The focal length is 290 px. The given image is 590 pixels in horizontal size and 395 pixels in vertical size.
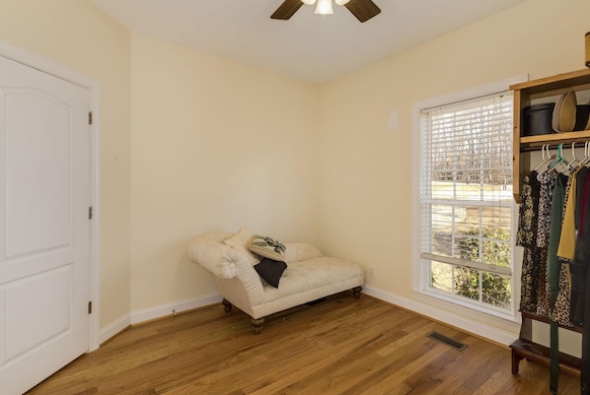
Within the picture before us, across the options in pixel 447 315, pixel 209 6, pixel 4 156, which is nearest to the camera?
pixel 4 156

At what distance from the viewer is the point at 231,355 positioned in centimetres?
237

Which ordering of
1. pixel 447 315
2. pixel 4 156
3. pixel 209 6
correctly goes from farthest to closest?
pixel 447 315 > pixel 209 6 > pixel 4 156

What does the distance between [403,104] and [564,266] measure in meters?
2.05

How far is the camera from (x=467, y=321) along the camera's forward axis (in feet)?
8.93

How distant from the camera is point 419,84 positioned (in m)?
3.02

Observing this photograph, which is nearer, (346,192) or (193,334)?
(193,334)

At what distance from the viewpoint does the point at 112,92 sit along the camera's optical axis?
258 centimetres

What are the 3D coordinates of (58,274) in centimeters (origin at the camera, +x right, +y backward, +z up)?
(-175, -215, -57)

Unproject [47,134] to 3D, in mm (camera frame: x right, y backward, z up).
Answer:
(-1742, -2022, 444)

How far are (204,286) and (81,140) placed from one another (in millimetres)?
1917

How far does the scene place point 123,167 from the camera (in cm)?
274

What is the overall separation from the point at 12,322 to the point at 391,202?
3359 mm

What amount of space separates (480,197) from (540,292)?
92 cm

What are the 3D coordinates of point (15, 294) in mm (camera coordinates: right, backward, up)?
(-1791, -1875, -622)

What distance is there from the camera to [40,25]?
1955 mm

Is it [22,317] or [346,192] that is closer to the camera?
[22,317]

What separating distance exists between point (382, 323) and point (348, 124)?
96.3 inches

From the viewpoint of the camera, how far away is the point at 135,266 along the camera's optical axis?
2884mm

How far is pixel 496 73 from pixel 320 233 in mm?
2841

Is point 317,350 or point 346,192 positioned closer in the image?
point 317,350

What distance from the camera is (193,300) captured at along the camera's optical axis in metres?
3.24

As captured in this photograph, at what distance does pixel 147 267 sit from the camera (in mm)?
2958
